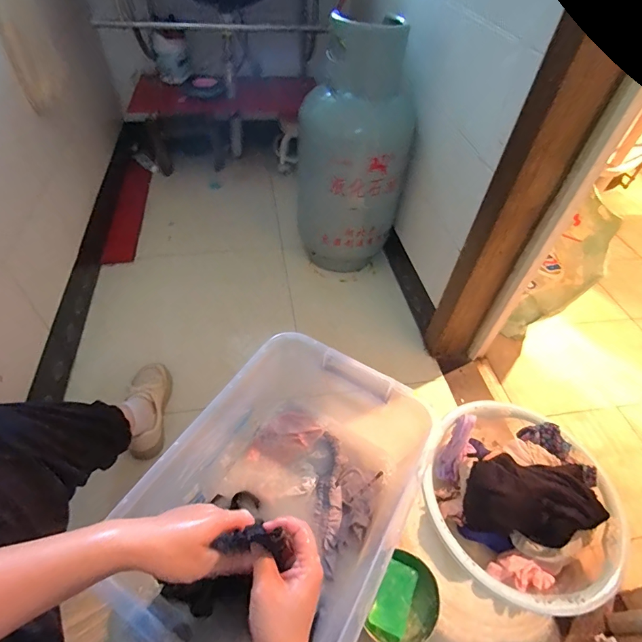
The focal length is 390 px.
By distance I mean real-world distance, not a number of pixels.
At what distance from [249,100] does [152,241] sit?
698 millimetres

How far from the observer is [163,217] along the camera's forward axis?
56.71 inches

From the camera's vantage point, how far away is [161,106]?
1.421 m

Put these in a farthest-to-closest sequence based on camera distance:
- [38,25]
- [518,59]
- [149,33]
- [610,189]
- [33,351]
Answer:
[610,189], [149,33], [38,25], [33,351], [518,59]

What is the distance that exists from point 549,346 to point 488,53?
0.799 m

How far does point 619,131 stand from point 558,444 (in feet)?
1.966

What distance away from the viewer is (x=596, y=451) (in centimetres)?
96.6

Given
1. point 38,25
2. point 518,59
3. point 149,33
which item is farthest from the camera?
point 149,33

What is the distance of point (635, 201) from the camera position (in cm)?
181.7

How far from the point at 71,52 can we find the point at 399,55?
3.019ft

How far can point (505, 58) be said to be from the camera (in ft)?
2.291

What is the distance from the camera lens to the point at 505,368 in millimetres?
1119

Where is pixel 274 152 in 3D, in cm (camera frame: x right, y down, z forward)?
(-19.8, -71.8, 165.4)

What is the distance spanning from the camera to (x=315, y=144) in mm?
1088

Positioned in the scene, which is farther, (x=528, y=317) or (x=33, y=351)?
(x=528, y=317)

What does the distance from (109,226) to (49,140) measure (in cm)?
34.1

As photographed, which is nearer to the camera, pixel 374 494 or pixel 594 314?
pixel 374 494

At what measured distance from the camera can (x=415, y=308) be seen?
1.175 metres

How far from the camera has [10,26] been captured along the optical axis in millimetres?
824

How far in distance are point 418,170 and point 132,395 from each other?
0.928 meters

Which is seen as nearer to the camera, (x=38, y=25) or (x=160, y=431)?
(x=160, y=431)

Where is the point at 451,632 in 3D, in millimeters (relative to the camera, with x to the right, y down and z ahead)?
(233, 554, 694)

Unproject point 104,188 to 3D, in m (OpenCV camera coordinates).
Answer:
(-0.741, -0.454, 1.334)
